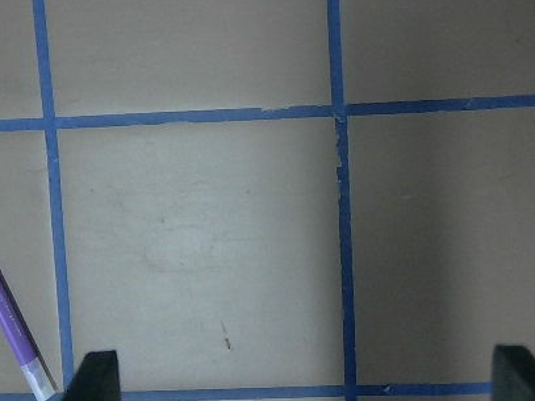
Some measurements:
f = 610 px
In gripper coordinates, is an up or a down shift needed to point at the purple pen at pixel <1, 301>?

Down.

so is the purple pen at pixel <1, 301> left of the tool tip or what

Yep.

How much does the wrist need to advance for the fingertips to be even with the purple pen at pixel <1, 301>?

13.5 inches.

